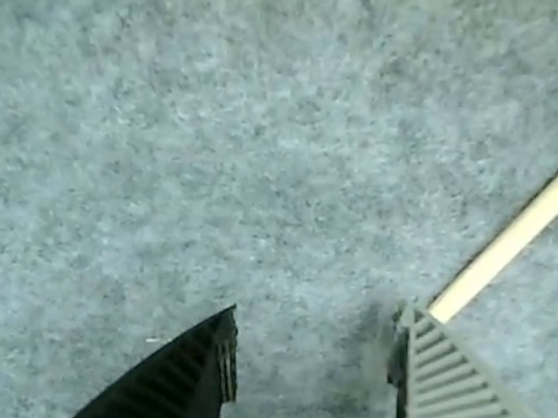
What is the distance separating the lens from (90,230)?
0.124 metres

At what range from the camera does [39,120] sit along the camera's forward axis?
0.118m

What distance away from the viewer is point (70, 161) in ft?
0.393

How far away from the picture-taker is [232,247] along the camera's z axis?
12.5 cm

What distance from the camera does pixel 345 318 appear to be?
0.432 ft

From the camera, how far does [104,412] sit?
94 millimetres

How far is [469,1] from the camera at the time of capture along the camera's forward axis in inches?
4.41

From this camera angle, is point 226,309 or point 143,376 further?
point 226,309

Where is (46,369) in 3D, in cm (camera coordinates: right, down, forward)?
(-5.5, 3.8, 13.6)

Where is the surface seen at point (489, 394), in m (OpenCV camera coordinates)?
(0.035, 0.031, 0.095)

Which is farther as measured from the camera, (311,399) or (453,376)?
(311,399)

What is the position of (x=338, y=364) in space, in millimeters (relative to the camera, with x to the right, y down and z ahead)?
(14, 37, 136)

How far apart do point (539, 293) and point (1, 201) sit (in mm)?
120

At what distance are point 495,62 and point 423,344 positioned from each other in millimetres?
56

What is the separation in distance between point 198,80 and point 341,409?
0.085 meters

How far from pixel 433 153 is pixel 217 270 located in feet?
0.170

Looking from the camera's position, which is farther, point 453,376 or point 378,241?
point 378,241

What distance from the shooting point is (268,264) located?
0.126 meters

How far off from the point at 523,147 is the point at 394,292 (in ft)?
0.134

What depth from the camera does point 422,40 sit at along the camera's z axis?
0.114 metres
